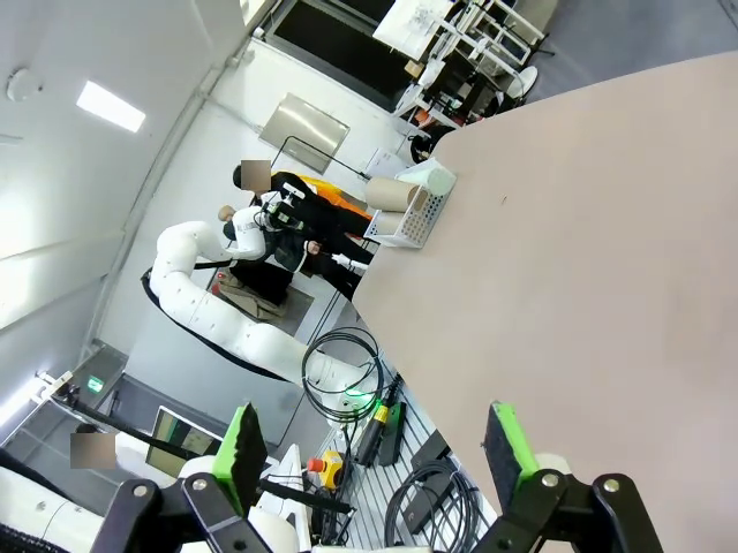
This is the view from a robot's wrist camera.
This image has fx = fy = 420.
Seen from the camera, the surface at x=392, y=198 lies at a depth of 1.01 metres.
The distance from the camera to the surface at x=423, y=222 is 0.93 metres.
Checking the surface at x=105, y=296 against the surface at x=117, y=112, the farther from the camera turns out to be the surface at x=105, y=296.
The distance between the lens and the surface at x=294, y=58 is 3.78 metres.
